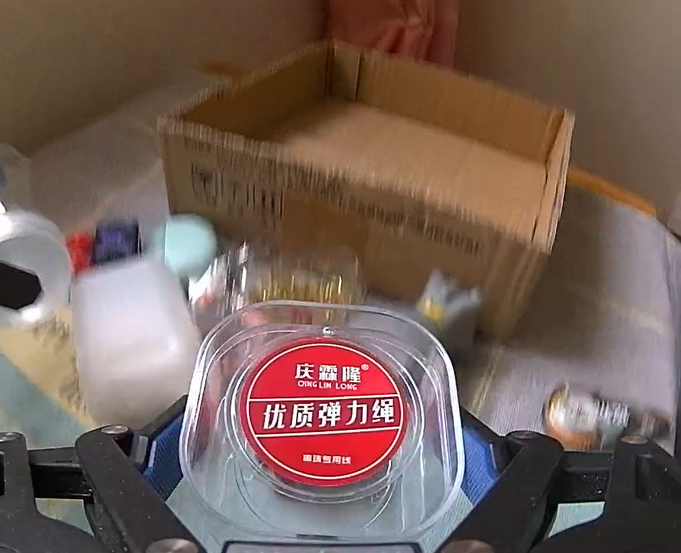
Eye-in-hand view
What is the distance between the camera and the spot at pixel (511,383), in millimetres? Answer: 276 millimetres
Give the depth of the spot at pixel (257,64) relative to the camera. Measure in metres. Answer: 0.784 metres
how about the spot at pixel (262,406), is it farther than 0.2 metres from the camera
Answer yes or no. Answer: no
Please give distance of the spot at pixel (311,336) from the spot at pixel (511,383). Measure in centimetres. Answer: 18.8 centimetres
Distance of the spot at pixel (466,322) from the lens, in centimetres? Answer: 26.3 centimetres
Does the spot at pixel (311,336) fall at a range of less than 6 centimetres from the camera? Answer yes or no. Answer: no
